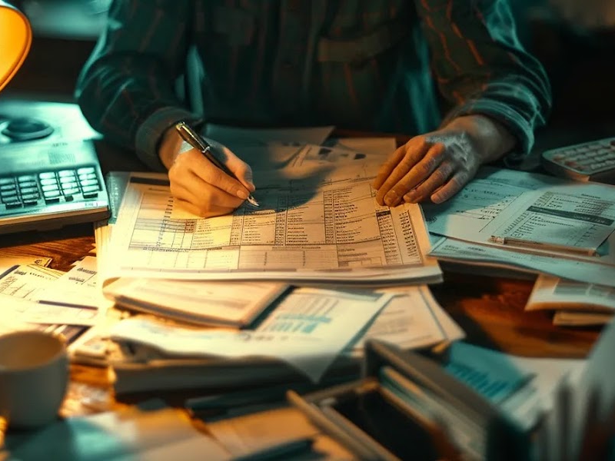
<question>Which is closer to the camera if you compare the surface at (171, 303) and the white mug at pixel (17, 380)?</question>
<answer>The white mug at pixel (17, 380) is closest.</answer>
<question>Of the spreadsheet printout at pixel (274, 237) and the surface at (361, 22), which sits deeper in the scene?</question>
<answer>the surface at (361, 22)</answer>
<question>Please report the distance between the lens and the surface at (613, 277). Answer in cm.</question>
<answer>Depth: 117.1 cm.</answer>
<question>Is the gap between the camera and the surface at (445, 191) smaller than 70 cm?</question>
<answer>No.</answer>
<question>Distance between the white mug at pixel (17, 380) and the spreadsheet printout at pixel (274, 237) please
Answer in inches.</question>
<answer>Somewhere around 15.0 in.</answer>
